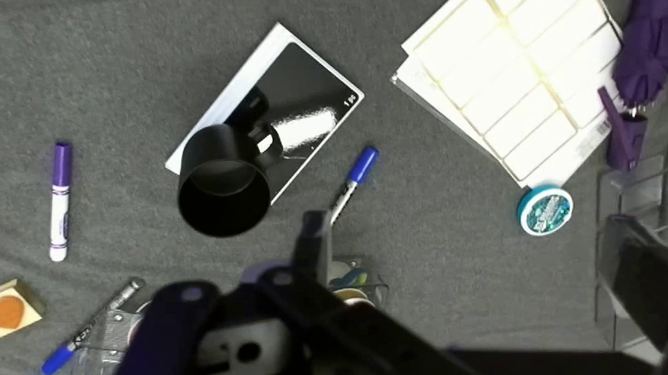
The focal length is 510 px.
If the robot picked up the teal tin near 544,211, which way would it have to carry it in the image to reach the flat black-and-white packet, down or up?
up

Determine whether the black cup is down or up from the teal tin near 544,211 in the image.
up

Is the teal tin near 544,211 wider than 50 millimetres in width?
yes

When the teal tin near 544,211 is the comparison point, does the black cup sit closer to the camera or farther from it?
closer

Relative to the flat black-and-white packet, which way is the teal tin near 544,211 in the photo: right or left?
right

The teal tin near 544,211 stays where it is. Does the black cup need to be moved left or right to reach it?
right

